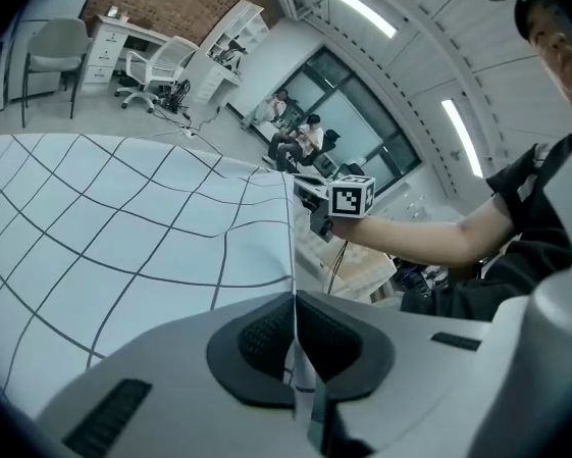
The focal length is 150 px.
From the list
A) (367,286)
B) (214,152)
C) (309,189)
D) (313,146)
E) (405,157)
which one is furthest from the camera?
(405,157)

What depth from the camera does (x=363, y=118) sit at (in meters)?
2.720

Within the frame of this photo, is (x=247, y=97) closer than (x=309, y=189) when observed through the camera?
No

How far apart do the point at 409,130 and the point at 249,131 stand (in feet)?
11.793

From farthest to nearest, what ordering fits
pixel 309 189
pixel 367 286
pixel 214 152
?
pixel 214 152 > pixel 367 286 > pixel 309 189

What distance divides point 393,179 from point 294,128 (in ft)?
8.896

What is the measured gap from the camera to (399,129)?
262.2 cm

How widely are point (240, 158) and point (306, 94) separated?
7.929 feet

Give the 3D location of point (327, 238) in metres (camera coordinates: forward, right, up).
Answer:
(0.355, 0.099, -0.022)

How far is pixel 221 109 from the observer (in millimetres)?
2518

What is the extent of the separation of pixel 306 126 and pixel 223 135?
1318 mm

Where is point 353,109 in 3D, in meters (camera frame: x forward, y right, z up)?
(2.676, 1.485, 2.653)

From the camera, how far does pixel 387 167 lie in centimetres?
310.1

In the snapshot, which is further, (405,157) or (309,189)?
(405,157)

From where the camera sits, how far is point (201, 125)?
169.0 centimetres

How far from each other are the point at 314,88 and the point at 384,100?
1584mm

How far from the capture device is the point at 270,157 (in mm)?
2539

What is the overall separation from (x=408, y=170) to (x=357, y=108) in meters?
1.948

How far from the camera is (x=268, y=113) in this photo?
2.713m

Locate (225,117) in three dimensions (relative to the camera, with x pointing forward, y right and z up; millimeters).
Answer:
(2423, -1174, 2104)

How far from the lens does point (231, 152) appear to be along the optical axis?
1917 millimetres

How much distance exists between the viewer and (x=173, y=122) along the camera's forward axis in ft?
4.282

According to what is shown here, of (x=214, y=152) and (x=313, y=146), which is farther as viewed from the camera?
(x=313, y=146)
